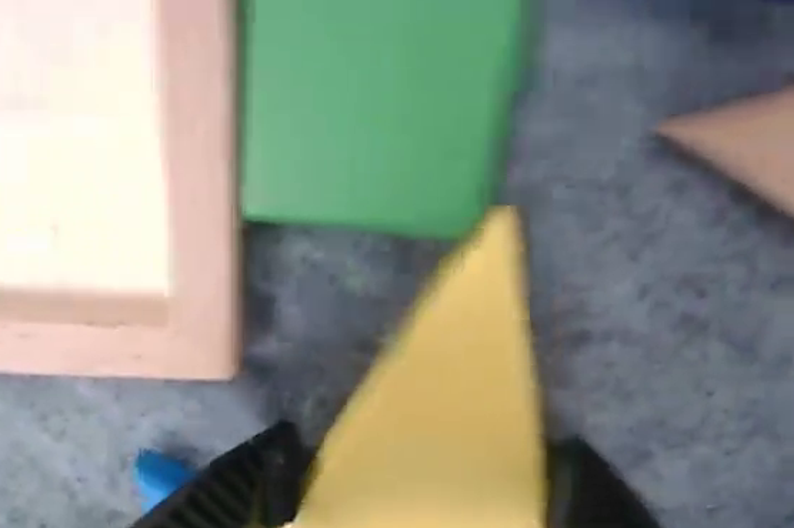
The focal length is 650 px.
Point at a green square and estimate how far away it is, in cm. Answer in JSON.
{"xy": [377, 100], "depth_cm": 8.4}
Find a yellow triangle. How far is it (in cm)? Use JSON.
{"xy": [421, 510], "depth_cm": 11.3}
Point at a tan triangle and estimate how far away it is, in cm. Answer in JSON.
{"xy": [751, 139], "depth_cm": 8.4}
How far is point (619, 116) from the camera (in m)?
0.091
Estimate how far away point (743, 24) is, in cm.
8.5
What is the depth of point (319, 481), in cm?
11.2
